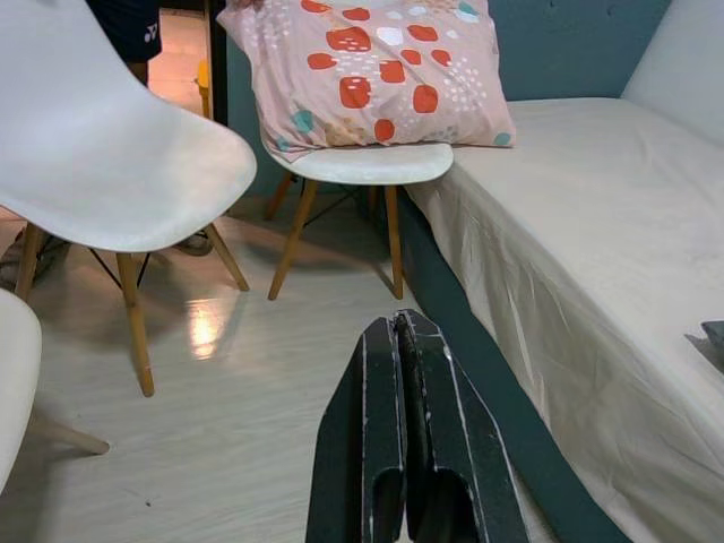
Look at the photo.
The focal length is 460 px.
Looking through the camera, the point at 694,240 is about 86.8 cm away.
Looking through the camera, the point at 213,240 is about 102.2 cm away.
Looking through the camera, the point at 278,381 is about 100.3 cm away.
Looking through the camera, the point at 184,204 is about 79.1 cm away.
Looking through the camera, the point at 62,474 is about 81.9 cm away.
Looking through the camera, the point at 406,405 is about 7.8 cm away.
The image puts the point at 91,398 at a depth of 90.3 cm.
